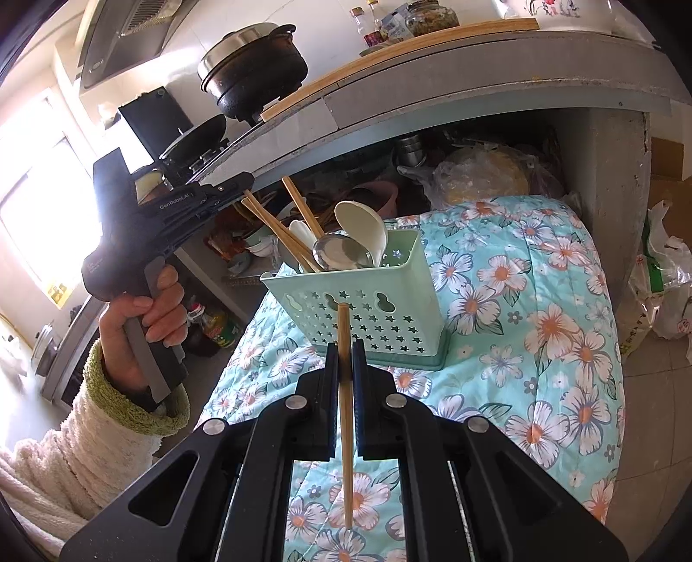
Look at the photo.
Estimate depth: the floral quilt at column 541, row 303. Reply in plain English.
The depth of the floral quilt at column 541, row 303 is 241 mm.
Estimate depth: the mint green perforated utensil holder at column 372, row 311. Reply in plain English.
The depth of the mint green perforated utensil holder at column 372, row 311 is 253 mm.
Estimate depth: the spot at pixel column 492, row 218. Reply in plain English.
The depth of the spot at pixel column 492, row 218 is 375 mm.
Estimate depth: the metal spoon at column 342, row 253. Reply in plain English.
The depth of the metal spoon at column 342, row 253 is 272 mm.
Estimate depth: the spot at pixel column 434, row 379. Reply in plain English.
The depth of the spot at pixel column 434, row 379 is 258 mm.
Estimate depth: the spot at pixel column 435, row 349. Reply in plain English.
The depth of the spot at pixel column 435, row 349 is 260 mm.
